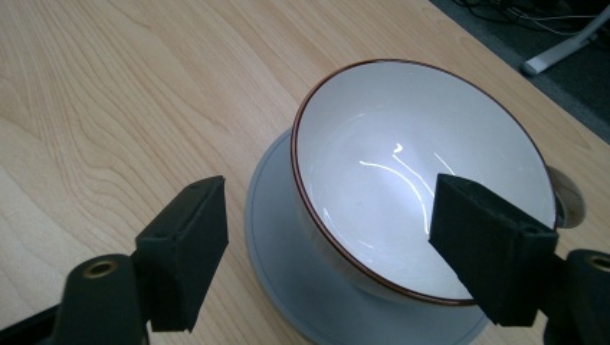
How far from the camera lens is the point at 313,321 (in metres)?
0.158

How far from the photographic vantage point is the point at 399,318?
0.164 m

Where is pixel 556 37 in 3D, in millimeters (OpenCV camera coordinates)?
(1311, -707, 1617)

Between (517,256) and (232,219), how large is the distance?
14.5cm

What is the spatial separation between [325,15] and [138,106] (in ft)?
0.583

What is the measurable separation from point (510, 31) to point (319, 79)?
1.811 metres

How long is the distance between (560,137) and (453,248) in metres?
0.243

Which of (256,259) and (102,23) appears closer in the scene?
(256,259)

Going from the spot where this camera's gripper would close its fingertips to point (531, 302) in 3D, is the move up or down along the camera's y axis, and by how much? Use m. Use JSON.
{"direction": "down", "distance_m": 0.022}

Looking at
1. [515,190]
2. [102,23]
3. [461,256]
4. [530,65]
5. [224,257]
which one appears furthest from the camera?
[530,65]

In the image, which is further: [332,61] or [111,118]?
[332,61]

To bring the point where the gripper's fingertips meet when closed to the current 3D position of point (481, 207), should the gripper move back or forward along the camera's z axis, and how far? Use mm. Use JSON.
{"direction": "back", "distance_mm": 35}

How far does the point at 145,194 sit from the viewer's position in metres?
0.181

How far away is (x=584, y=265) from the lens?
6.1 cm

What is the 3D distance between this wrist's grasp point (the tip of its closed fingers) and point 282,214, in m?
0.075

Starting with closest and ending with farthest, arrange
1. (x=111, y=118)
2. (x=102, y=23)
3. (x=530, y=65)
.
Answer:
1. (x=111, y=118)
2. (x=102, y=23)
3. (x=530, y=65)

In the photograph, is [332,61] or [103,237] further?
[332,61]

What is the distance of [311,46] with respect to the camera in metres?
0.258

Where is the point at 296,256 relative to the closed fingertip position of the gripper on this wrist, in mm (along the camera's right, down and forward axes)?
(-14, 40, 59)

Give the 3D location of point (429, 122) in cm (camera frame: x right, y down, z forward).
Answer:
(7.0, -2.8, 17.5)

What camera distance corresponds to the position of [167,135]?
0.658 feet

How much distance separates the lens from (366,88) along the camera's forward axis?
164mm

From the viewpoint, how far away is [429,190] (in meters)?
0.185

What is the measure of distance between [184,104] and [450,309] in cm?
20.8

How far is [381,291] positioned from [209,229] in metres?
0.067

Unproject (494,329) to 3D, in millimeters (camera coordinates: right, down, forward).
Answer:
(107, 89, 175)

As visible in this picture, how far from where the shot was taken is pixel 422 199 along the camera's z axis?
18.7 centimetres
